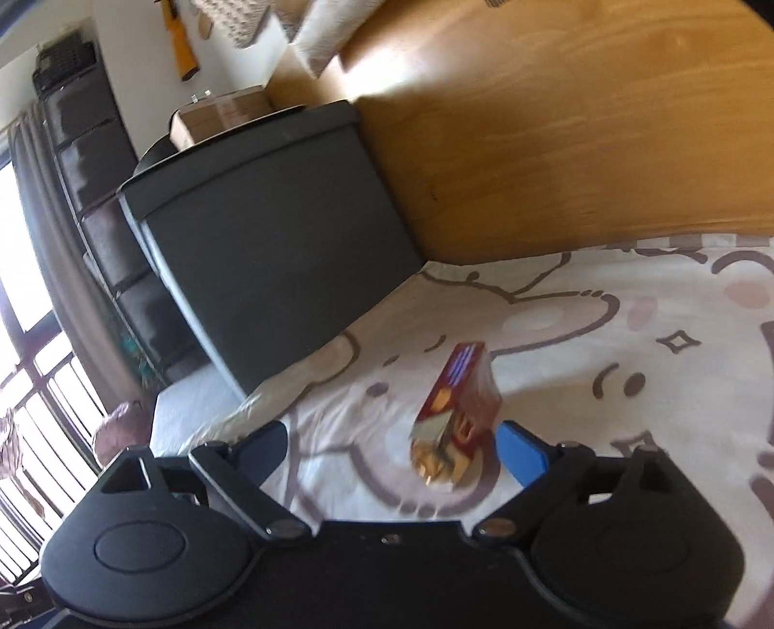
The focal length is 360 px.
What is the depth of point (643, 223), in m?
0.301
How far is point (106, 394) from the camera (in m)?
1.264
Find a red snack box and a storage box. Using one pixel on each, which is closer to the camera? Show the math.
Red snack box: at (463, 402), depth ≈ 21.1 cm
Storage box: at (205, 119), depth ≈ 56.4 cm
Comparison: 21.1 < 56.4
Closer: red snack box
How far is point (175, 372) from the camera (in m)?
1.018
